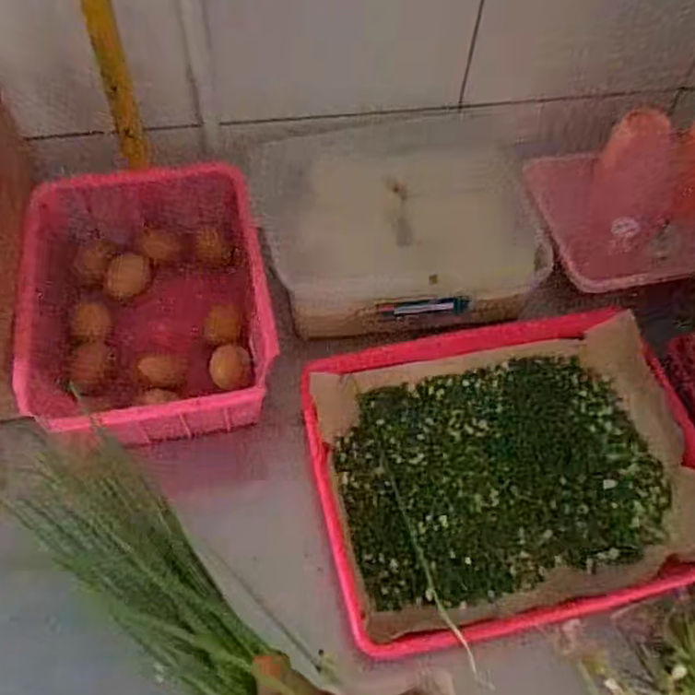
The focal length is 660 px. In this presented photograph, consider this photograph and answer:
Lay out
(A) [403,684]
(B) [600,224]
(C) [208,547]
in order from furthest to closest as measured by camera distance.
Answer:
(B) [600,224] → (C) [208,547] → (A) [403,684]

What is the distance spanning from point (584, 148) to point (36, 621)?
0.748 m

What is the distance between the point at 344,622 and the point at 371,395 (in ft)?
0.710

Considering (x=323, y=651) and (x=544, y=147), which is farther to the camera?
(x=544, y=147)

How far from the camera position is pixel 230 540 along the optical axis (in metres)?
0.612

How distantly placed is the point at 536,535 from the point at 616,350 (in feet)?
0.715

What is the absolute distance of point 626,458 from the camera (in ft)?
2.151

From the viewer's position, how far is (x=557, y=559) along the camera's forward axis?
60.5 centimetres

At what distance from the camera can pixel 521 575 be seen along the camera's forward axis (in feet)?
1.954

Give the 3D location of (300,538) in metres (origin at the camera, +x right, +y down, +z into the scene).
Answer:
(-0.044, 0.177, 0.609)

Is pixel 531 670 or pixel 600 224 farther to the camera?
pixel 600 224

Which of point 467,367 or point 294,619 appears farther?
point 467,367

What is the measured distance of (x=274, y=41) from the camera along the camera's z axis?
722 mm

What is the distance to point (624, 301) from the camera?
0.735m

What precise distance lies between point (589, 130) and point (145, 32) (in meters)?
0.498

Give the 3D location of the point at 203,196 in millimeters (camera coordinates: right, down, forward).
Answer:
(-159, -166, 725)

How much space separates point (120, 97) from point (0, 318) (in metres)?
0.243

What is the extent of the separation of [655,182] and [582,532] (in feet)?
1.304

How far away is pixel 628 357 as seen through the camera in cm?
68.7

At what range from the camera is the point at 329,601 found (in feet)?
1.925

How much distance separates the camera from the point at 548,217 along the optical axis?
0.786m

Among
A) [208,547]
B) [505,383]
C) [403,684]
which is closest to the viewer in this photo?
[403,684]

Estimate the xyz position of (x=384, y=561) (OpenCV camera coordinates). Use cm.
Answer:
(3.4, 19.3, 59.4)
